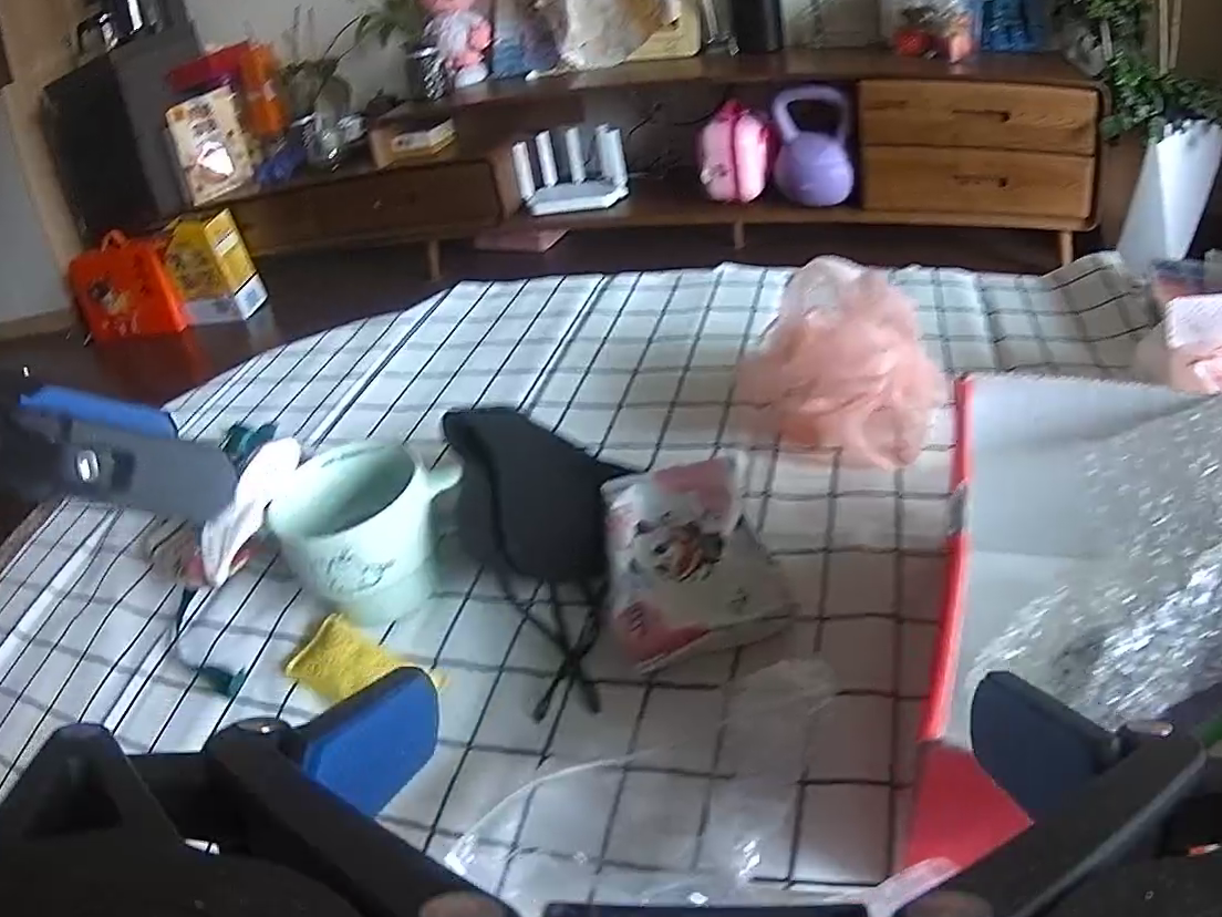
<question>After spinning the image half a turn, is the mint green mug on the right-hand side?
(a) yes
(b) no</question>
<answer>(a) yes</answer>
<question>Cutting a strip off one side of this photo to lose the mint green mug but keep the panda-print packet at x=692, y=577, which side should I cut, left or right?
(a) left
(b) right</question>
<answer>(a) left</answer>
